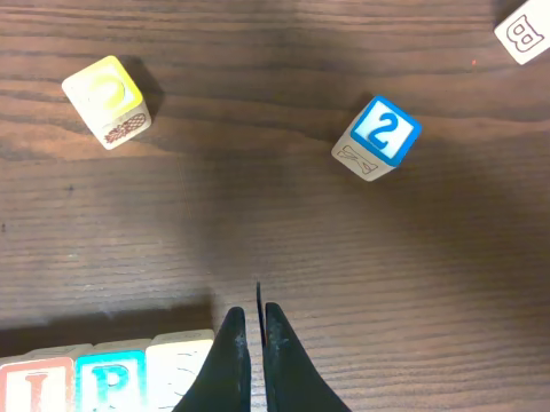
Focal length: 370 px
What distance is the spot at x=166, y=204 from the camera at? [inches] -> Along the camera's viewing axis, the spot at x=166, y=204 is 7.8 inches out.
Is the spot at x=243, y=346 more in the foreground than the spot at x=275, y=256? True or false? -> True
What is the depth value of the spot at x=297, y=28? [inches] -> The depth of the spot at x=297, y=28 is 9.1 inches.
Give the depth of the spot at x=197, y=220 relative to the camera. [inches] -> The spot at x=197, y=220 sits 7.8 inches from the camera.
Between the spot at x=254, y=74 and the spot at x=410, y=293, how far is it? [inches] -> The actual distance between the spot at x=410, y=293 and the spot at x=254, y=74 is close to 6.1 inches.
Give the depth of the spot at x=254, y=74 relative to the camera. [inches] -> The range from the camera to the spot at x=254, y=74 is 8.7 inches.
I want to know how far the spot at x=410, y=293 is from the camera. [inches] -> Along the camera's viewing axis, the spot at x=410, y=293 is 8.4 inches out.
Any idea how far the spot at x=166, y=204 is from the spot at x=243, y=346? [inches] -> In the real scene, the spot at x=166, y=204 and the spot at x=243, y=346 are separated by 5.4 inches, point to point.
